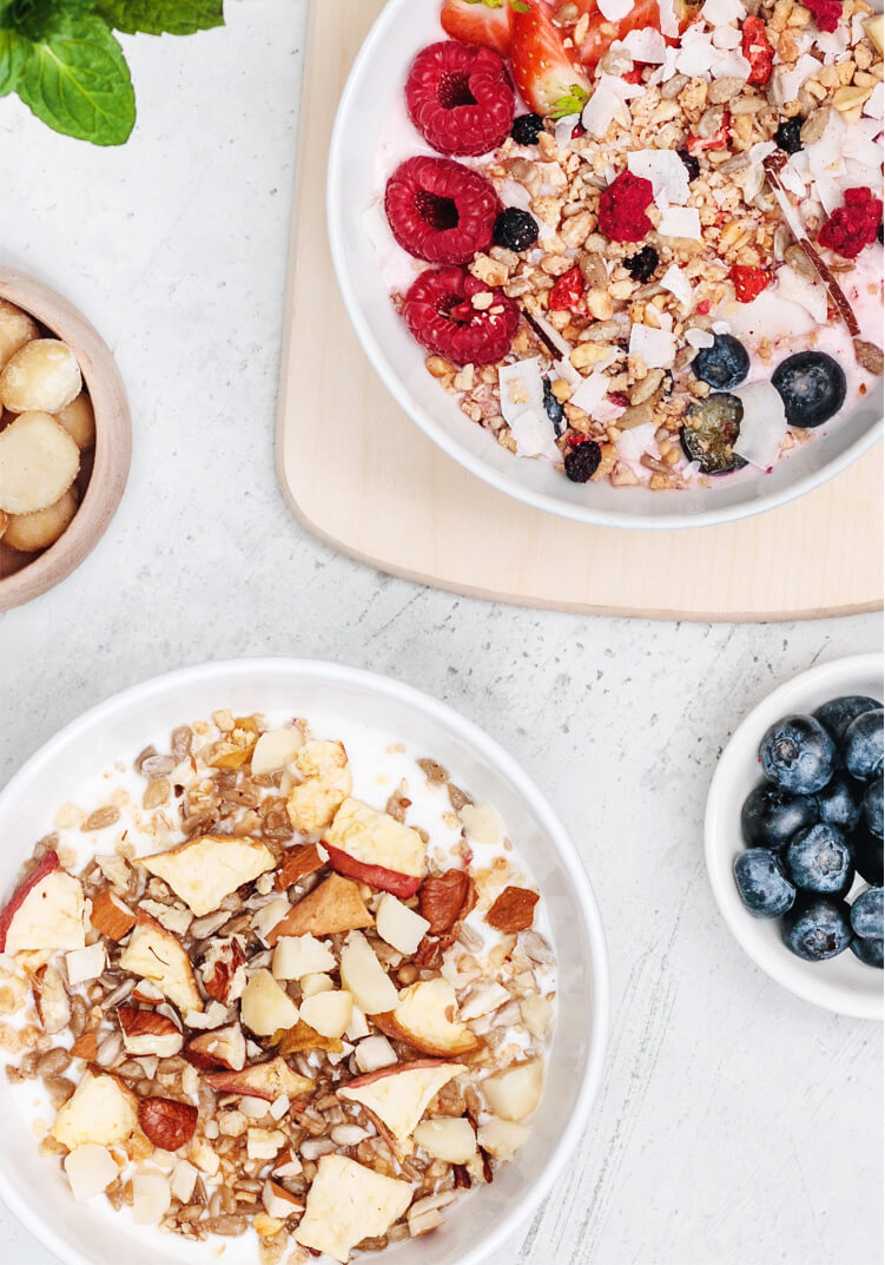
### Where along the depth axis is the green mint leaf seen at (80, 84), counting from the camera?
[A] 598 mm [B] 352 mm
B

### Estimate how far from the lens the blueberry seen at (810, 387) is.
[A] 390 mm [B] 185 mm
A

### What's the distance from my viewpoint to the dried apple slice seen at (210, 868)?
[A] 205 mm [B] 49 mm [C] 420 mm [D] 100 mm
C

### How far do you reckon the dried fruit piece seen at (325, 911) is from the blueberry seen at (810, 387)?
[A] 248 mm [B] 161 mm
B

